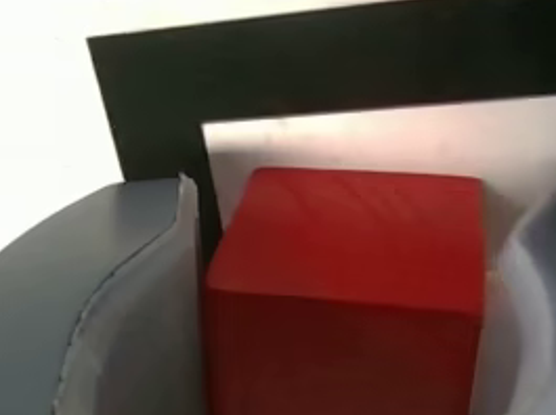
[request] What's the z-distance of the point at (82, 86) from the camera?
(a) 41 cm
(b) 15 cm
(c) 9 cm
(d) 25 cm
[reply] b
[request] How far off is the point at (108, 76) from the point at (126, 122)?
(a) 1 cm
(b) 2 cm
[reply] a
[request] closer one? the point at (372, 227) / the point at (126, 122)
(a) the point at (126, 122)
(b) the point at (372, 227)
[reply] b
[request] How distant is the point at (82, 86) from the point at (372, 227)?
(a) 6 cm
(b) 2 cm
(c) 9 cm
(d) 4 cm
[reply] a
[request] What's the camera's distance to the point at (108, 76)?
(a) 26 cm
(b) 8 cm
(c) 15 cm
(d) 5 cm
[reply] c
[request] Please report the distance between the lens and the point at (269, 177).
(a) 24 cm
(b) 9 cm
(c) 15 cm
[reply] c
